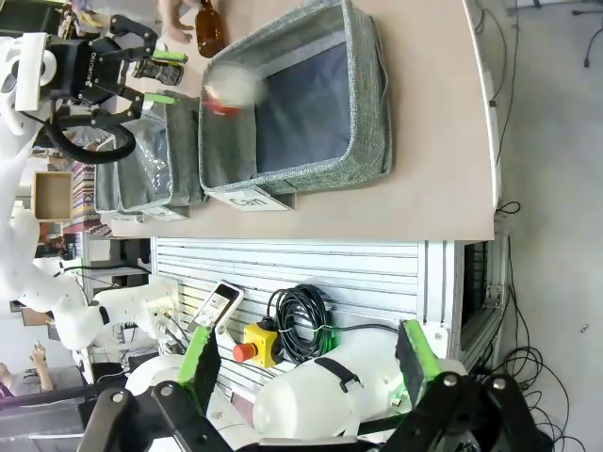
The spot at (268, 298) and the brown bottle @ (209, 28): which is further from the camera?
The spot at (268, 298) is further.
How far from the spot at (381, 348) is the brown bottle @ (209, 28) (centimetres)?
About 67.0 centimetres apart.
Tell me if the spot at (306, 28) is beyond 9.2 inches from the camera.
Yep
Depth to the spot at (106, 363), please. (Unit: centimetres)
Depth: 240.3 centimetres.
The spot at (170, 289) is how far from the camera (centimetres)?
Looks like 104.3 centimetres.
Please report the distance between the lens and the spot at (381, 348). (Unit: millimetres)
That's 486 millimetres.
